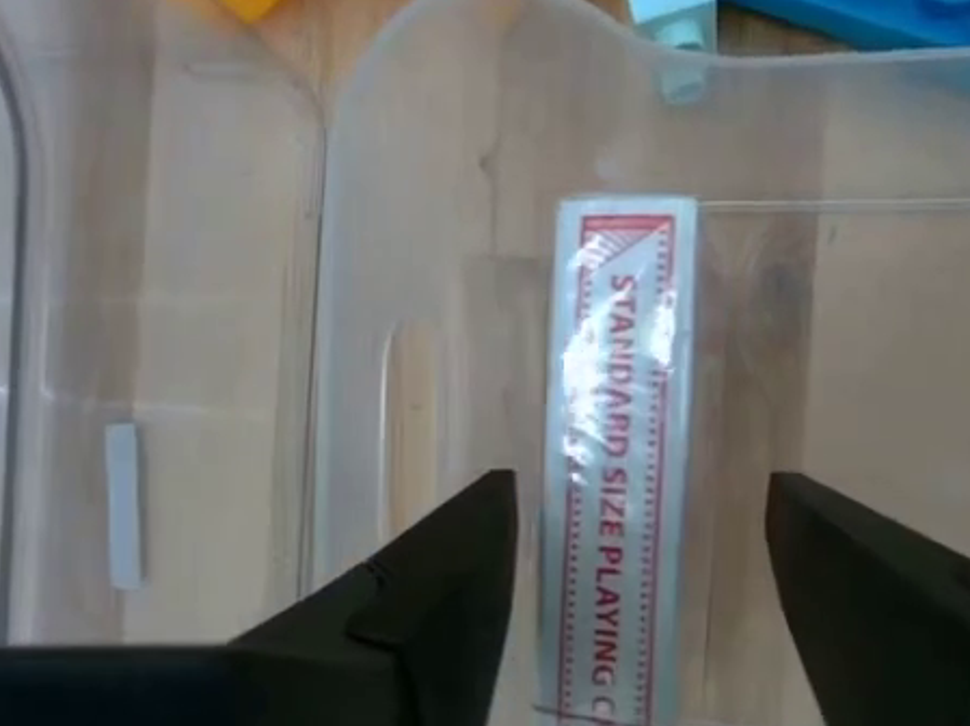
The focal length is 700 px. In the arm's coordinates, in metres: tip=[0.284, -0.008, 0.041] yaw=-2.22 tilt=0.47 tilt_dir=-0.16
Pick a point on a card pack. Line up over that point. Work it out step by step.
Card pack: pixel (621, 422)
Spot straight below the gripper: (650, 506)
Error right in the image ≈ 0.000 m
Error up in the image ≈ 0.014 m
Image right, in the arm's axes = (cos(yaw), sin(yaw)) = (cos(-2.22), sin(-2.22)) = (-0.605, -0.797)
Image up, in the arm's axes = (-sin(yaw), cos(yaw)) = (0.797, -0.605)
Move = error right × image right + error up × image up = 0.000 × (-0.605, -0.797) + 0.014 × (0.797, -0.605) = (0.011, -0.008) m
Goal = tip + move = (0.284, -0.008) + (0.011, -0.008) = (0.295, -0.016) m
Length of the move = √(0.011² + (-0.008)²) = 0.014 m
Lined up already (within 0.02 m)? 0.014 < 0.02, so yes
